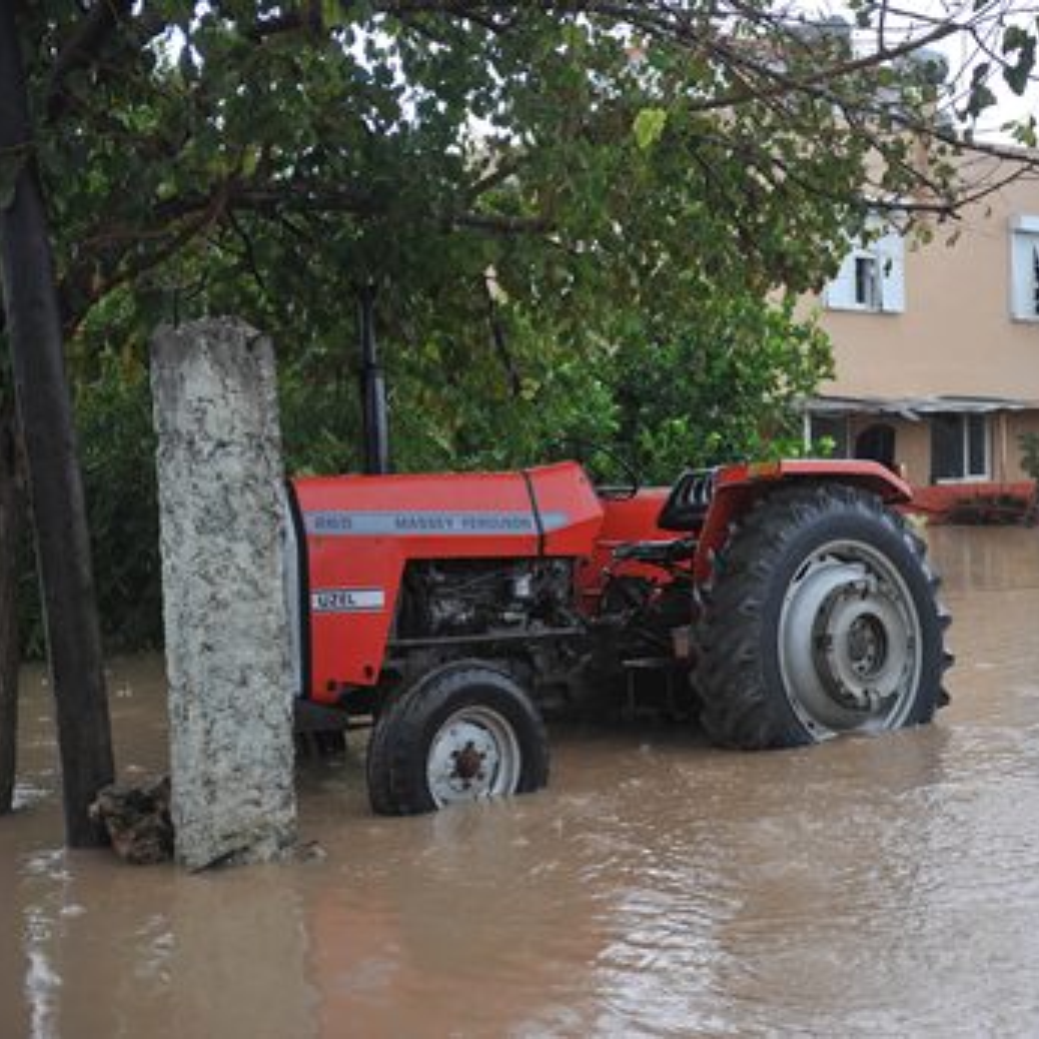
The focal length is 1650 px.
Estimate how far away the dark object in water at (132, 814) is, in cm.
542.6
